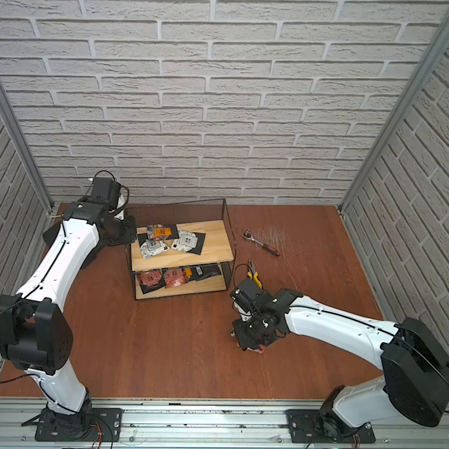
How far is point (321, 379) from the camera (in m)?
0.830
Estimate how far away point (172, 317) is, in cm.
93.9
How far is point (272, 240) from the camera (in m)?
1.128
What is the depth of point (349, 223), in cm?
124.6
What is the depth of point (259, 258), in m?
1.076
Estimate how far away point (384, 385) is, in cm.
51.9
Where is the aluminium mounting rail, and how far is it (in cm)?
(148, 427), 76.6 cm
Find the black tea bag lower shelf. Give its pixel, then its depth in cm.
(198, 272), 100.9 cm
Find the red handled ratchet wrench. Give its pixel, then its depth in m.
(247, 233), 1.120 m
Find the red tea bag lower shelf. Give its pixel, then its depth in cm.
(147, 278), 99.4 cm
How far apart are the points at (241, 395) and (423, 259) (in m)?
0.624
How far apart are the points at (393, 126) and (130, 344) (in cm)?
103.5
